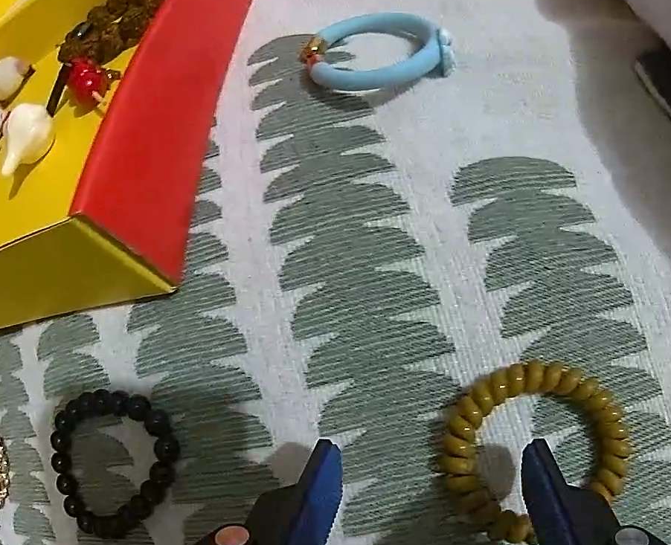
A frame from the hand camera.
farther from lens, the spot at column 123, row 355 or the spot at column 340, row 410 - The spot at column 123, row 355
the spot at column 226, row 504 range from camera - 14.0 centimetres
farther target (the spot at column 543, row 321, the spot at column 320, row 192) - The spot at column 320, row 192
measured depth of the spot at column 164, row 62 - 15.0 centimetres
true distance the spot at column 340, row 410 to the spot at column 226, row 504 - 5.3 centimetres
